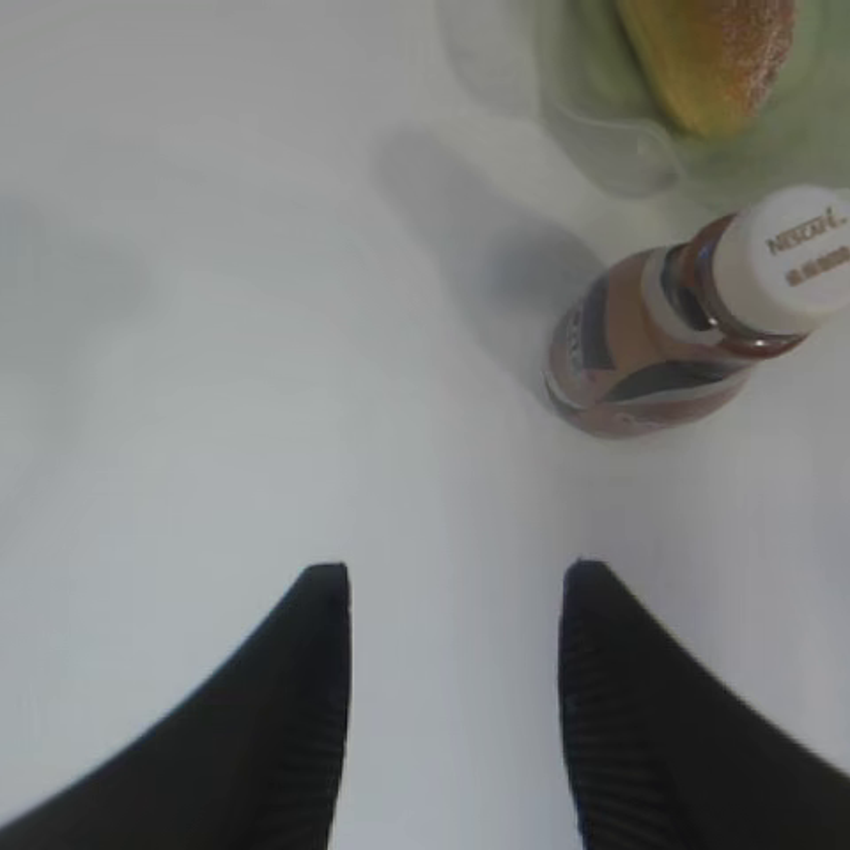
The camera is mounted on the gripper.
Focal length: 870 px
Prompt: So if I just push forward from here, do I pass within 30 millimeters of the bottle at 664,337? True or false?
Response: false

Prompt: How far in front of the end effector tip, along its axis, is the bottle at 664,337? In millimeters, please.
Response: 133 millimeters

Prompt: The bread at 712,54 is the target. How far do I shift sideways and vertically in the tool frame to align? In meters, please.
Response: 0.096 meters to the right / 0.074 meters up

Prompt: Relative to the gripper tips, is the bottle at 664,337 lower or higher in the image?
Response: higher

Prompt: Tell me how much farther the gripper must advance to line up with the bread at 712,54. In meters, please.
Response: 0.246 meters

